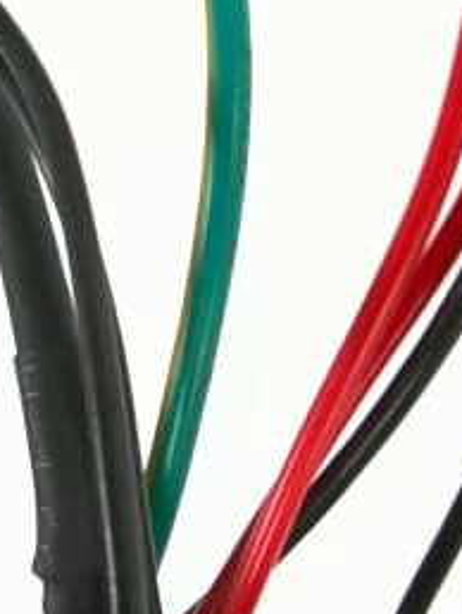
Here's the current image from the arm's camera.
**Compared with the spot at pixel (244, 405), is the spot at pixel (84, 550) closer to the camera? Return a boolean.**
True

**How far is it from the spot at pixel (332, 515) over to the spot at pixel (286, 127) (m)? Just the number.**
0.123

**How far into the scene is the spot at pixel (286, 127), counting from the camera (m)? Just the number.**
0.298

